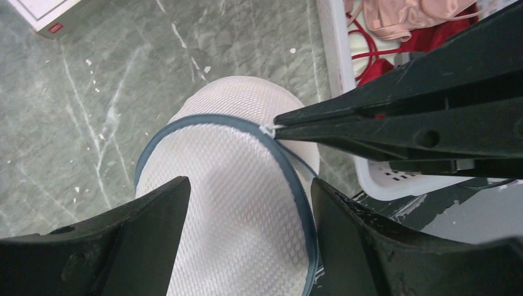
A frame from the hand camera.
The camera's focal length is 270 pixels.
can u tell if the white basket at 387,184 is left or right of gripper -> Right.
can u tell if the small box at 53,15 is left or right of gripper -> Left.
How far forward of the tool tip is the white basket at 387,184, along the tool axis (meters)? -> 0.07 meters.
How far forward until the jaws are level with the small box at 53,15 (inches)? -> 7 inches.
